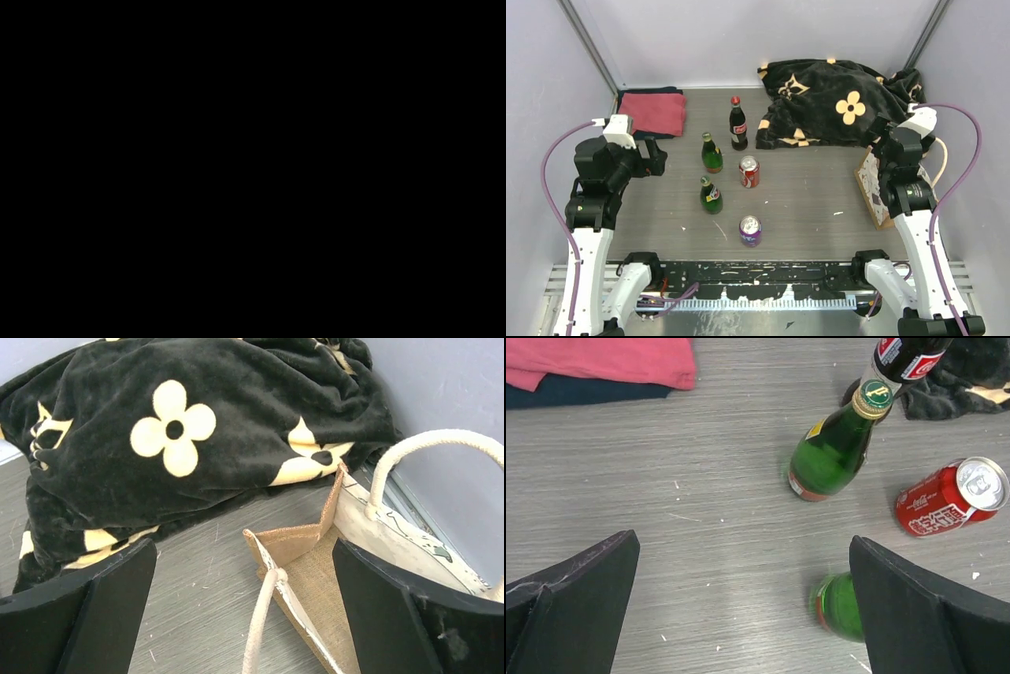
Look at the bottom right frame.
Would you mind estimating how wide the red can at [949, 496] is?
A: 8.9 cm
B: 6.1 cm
B

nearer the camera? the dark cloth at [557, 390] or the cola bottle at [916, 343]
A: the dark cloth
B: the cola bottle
B

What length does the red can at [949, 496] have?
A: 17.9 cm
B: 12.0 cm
B

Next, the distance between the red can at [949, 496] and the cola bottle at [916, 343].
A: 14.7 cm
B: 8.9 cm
A

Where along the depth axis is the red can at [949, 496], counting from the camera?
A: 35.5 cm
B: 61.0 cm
A

